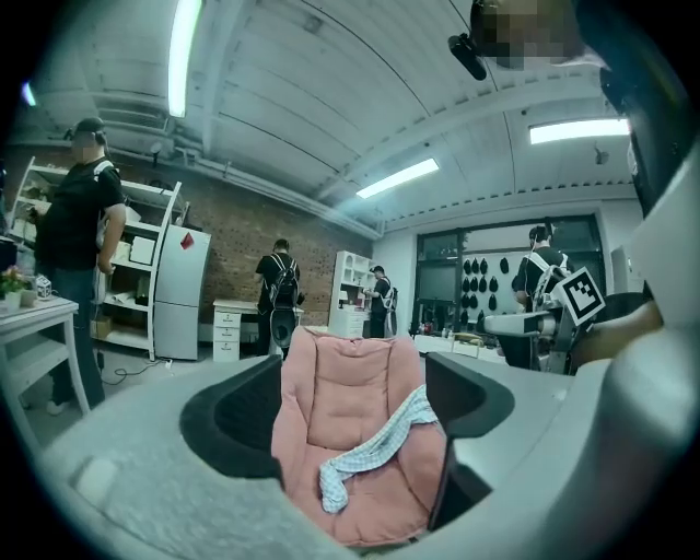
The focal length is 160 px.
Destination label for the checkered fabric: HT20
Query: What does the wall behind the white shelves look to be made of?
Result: It looks like it's made of brick.
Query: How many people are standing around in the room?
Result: There are four people standing in the room.
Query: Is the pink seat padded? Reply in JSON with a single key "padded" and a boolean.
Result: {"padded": true}
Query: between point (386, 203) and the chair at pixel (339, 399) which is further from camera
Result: Point (386, 203) is the more distant one.
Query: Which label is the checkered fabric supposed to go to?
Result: The checkered fabric should go to HT20.
